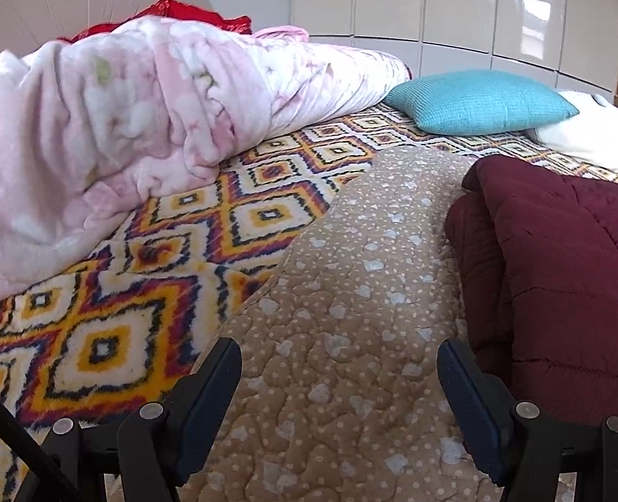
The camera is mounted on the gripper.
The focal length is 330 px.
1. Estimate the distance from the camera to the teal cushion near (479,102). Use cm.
Roughly 59.7cm.
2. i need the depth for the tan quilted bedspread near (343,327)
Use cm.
Roughly 22.3cm.
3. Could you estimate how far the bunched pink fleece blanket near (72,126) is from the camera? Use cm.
Roughly 29.6cm.
